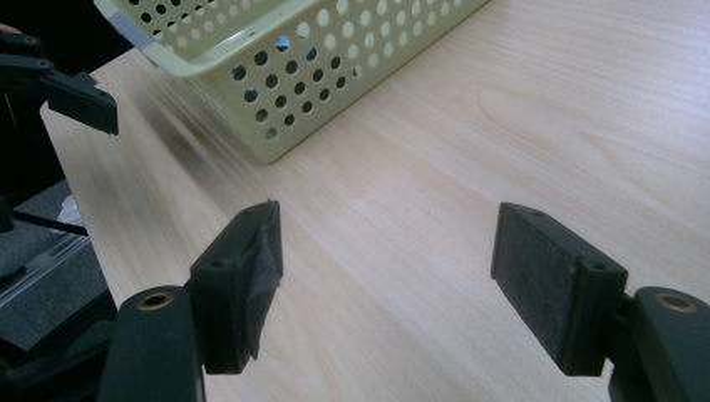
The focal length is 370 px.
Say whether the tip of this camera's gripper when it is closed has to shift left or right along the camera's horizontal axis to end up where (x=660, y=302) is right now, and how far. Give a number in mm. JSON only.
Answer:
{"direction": "right", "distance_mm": 44}

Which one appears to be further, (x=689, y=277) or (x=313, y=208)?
(x=313, y=208)

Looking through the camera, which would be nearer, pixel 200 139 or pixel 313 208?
pixel 313 208

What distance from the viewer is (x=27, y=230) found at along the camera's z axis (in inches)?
51.79

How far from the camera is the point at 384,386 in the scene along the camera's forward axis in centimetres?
15.4

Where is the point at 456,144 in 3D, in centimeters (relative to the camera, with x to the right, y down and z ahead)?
(6.2, -3.4, 22.1)

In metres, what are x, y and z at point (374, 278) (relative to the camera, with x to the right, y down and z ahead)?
(0.010, 0.039, 0.184)

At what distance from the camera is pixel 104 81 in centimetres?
38.5

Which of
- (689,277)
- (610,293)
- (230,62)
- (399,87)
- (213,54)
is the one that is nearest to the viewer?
(610,293)

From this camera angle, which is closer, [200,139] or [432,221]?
[432,221]

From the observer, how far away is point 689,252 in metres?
0.156

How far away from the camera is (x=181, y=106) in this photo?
320 mm

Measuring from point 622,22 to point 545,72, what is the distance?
0.235 ft

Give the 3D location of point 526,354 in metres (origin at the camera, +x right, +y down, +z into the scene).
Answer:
(0.071, 0.063, 0.148)

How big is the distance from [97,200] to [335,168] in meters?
0.186

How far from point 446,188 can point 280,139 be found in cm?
11.2

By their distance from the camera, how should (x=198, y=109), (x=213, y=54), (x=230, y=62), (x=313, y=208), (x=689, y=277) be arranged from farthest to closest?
1. (x=213, y=54)
2. (x=198, y=109)
3. (x=313, y=208)
4. (x=230, y=62)
5. (x=689, y=277)

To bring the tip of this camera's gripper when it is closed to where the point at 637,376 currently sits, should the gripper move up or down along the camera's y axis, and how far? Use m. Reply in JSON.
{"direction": "down", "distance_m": 0.023}

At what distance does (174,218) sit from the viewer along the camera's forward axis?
0.795 feet

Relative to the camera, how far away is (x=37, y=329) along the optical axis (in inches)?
41.32

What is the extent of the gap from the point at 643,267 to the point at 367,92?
195mm

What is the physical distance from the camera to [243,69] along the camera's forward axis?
19.6cm

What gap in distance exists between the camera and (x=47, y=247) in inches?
48.98

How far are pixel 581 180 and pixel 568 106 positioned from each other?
2.22 inches

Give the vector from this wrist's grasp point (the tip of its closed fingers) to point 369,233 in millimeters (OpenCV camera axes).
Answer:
(-1, 11, 88)

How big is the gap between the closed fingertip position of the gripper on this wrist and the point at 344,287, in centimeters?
8.3

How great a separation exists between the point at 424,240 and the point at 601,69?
0.164 metres
